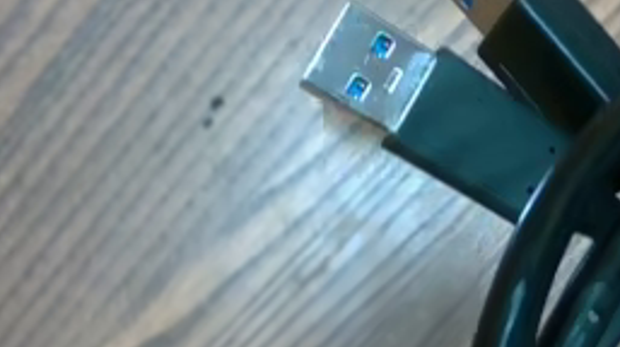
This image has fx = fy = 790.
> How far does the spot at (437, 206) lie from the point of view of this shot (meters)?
approximately 0.259 meters
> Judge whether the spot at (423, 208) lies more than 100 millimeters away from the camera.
yes
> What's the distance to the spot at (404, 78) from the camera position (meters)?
approximately 0.095 meters
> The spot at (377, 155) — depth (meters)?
approximately 0.264 meters
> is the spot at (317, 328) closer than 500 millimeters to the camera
yes
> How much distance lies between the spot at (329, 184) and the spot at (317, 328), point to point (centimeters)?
approximately 4.7 centimeters
